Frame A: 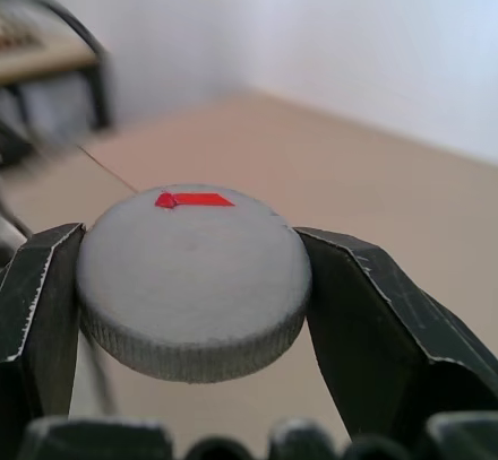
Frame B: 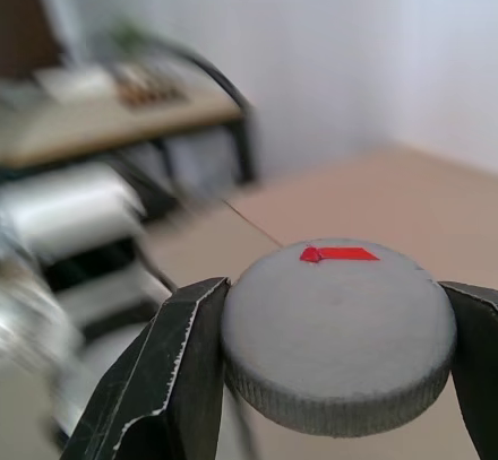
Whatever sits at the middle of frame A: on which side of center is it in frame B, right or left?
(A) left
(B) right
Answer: B
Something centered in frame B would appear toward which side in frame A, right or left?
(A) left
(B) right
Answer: A
